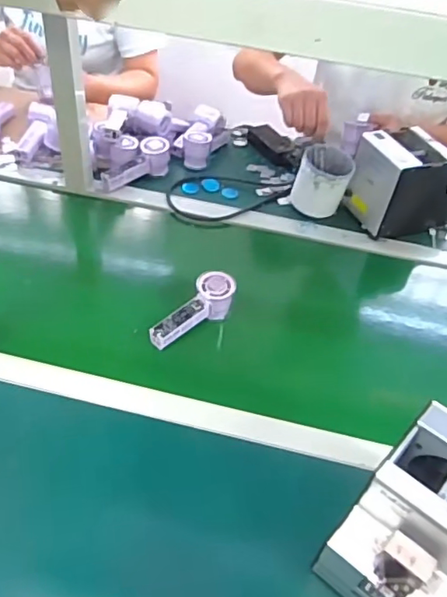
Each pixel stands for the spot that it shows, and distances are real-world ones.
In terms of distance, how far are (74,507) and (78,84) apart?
0.690 m

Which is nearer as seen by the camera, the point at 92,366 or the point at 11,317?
the point at 11,317

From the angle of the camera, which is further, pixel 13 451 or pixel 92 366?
pixel 92 366

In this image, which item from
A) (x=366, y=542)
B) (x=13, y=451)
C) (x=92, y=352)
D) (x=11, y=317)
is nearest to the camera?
(x=366, y=542)

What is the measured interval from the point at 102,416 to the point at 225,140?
745 millimetres

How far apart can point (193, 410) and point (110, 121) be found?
65.0cm

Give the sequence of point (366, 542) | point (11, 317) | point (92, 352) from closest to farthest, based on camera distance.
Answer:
1. point (366, 542)
2. point (11, 317)
3. point (92, 352)

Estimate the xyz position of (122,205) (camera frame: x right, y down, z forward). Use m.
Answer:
(-0.208, -0.182, 1.120)

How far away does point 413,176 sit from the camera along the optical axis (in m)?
0.960

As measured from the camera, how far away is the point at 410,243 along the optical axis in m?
1.040

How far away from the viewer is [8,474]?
2.243 feet

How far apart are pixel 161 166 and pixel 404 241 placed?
49.9 centimetres

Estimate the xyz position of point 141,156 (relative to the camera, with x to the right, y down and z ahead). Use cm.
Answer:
(-16.3, -27.1, 109.4)

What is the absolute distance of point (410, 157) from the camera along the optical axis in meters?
0.953

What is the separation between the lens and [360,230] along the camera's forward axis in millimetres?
1067

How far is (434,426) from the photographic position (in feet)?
1.817

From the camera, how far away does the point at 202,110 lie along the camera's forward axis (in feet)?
4.083

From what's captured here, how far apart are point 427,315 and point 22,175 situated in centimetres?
184.0

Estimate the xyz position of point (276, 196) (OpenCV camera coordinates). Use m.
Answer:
(0.104, -0.197, 1.116)

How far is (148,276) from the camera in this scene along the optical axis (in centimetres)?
125.5

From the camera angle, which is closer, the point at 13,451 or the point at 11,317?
the point at 13,451

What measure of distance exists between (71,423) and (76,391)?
0.048 metres

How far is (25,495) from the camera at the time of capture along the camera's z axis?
684mm
